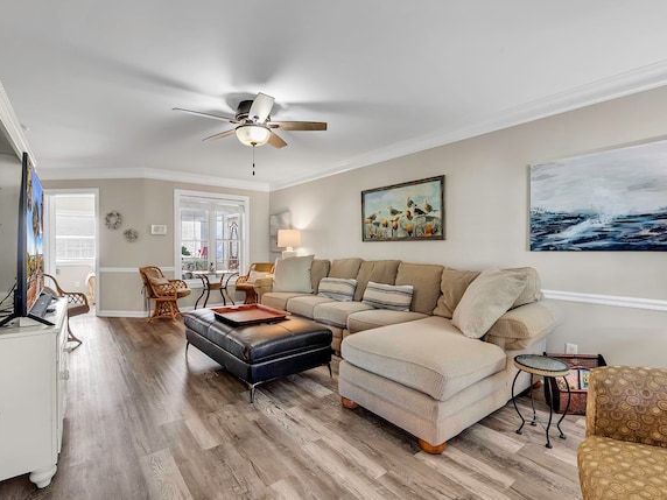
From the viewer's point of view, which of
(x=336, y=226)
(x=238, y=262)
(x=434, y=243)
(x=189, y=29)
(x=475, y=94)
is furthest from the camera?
(x=238, y=262)

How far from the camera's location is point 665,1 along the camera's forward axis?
1.75 meters

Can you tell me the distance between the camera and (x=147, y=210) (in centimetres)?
552

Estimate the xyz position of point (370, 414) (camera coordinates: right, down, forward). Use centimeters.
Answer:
(25, 114, 234)

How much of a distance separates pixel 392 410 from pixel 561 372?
101 centimetres

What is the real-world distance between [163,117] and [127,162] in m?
2.34

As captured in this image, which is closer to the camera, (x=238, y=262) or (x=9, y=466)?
(x=9, y=466)

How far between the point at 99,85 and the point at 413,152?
3.14 metres

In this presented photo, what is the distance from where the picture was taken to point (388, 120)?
11.1ft

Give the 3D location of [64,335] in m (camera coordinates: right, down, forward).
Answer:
(-1.83, 0.58, 2.28)

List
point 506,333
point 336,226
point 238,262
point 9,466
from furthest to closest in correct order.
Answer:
point 238,262
point 336,226
point 506,333
point 9,466

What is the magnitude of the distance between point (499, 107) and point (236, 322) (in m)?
3.00

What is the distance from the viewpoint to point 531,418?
7.52 ft

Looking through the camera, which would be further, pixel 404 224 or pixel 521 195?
pixel 404 224

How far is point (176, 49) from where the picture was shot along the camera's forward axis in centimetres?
212

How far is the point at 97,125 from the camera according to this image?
3.48 m

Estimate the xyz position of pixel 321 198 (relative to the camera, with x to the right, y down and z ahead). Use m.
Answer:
(-0.20, -0.84, 5.49)

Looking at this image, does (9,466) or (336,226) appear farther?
(336,226)

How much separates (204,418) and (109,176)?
4.83 m

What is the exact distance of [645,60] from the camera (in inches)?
89.6

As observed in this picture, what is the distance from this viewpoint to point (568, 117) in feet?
9.22

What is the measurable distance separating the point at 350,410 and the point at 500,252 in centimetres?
205

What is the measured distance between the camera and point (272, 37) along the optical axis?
2.02 meters
